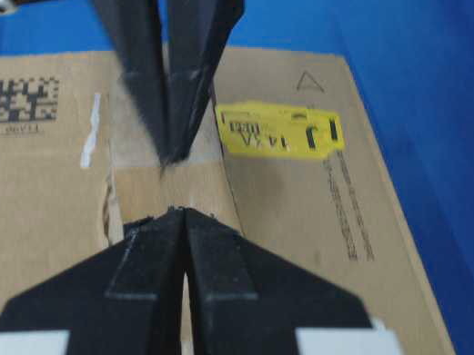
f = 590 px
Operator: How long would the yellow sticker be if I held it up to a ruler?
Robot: Roughly 60 millimetres.
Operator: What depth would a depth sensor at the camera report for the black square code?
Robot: Roughly 288 millimetres.
